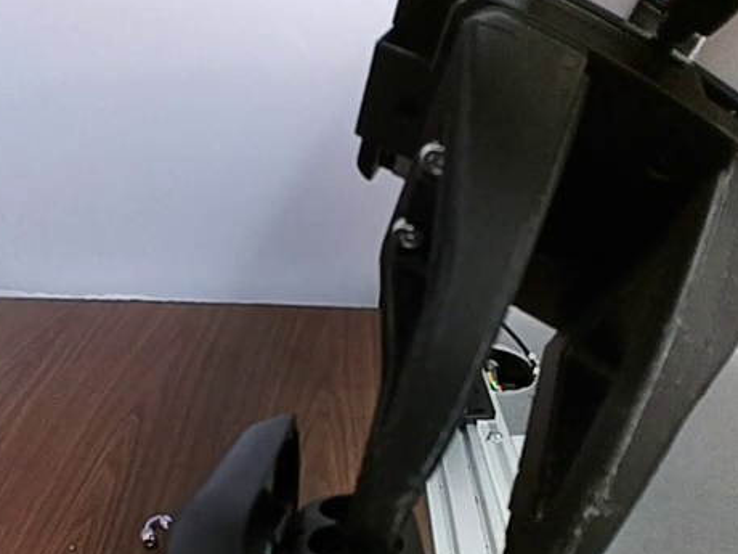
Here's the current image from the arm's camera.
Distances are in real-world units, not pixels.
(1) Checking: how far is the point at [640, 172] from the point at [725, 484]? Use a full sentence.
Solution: The distance from the point at [640, 172] to the point at [725, 484] is 0.506 m.
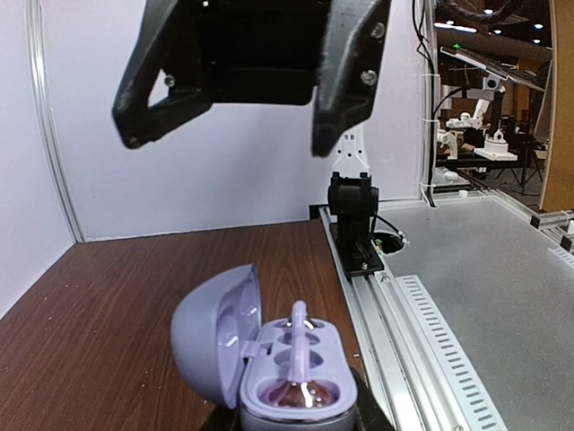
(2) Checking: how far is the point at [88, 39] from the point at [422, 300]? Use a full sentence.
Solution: The distance from the point at [88, 39] to the point at [422, 300] is 0.946 m.
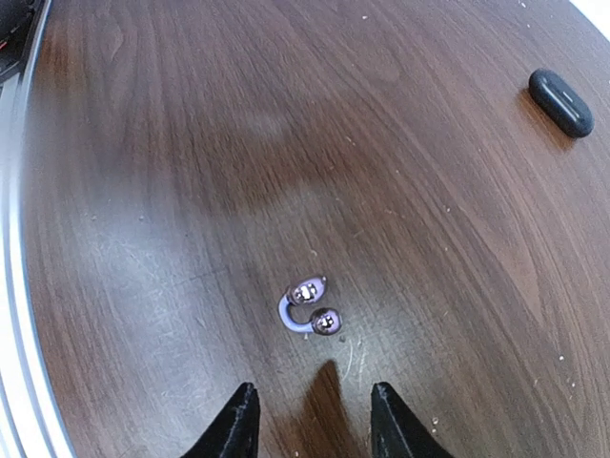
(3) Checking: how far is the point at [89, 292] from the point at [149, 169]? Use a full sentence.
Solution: The distance from the point at [89, 292] to the point at [149, 169] is 0.078 m.
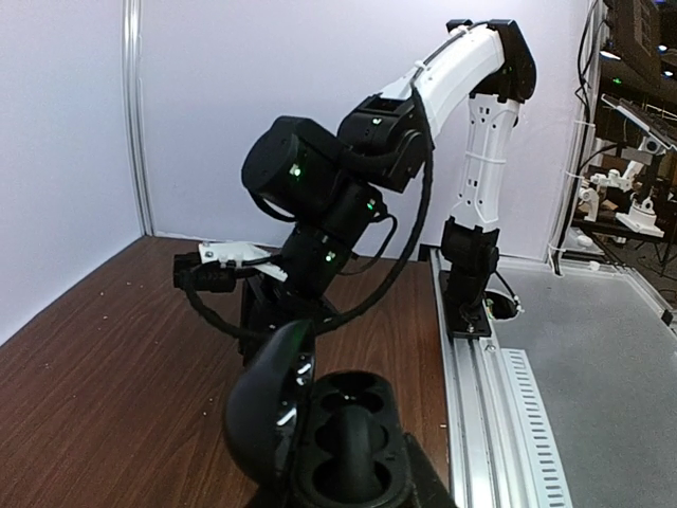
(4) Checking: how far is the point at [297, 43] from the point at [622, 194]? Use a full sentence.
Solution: The distance from the point at [297, 43] to the point at [622, 194] is 1.205 m.
